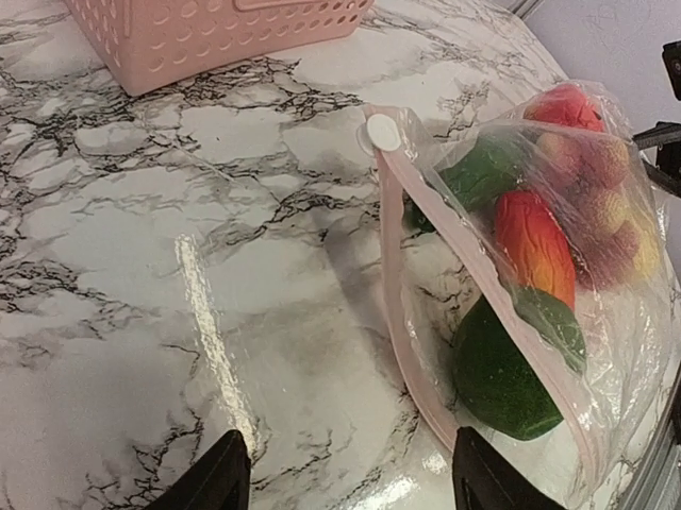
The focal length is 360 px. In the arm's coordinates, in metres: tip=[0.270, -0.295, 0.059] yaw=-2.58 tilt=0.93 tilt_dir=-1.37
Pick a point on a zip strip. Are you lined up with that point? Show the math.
Zip strip: pixel (395, 278)
Spot straight below the gripper: (298, 436)
Error right in the picture ≈ 0.048 m
Error up in the picture ≈ 0.076 m
Picture right, in the arm's axes = (cos(yaw), sin(yaw)) = (cos(-2.58), sin(-2.58)) = (-0.846, -0.533)
Picture up, in the arm's axes = (-sin(yaw), cos(yaw)) = (0.533, -0.846)
Move = error right × picture right + error up × picture up = 0.048 × (-0.846, -0.533) + 0.076 × (0.533, -0.846) = (0.000, -0.090) m
Goal = tip + move = (0.270, -0.295) + (0.000, -0.090) = (0.270, -0.385) m
Length of the move = √(0.000² + (-0.090)²) = 0.090 m
Lined up (within 0.02 m)? 0.090 ≥ 0.02, so no
